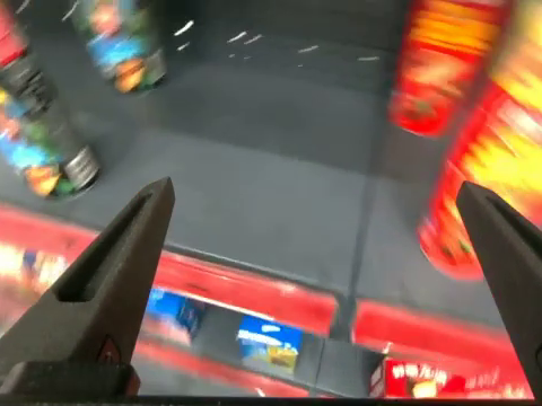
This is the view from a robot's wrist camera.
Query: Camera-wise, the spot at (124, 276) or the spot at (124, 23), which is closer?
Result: the spot at (124, 276)
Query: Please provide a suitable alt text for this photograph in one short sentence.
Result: A robotic gripper faces a dark shelf with a red front edge that holds colourful cylindrical containers.
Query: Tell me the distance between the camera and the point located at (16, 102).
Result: 0.294 m
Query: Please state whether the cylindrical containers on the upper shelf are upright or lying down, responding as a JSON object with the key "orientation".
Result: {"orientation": "upright"}
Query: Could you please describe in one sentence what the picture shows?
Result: The picture shows a blurry view between two dark gripper fingers of a grey shelf with multicoloured containers on the left, red and yellow containers on the right, and small packages on a level below.
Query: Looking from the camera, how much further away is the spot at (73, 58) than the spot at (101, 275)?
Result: 0.446 m
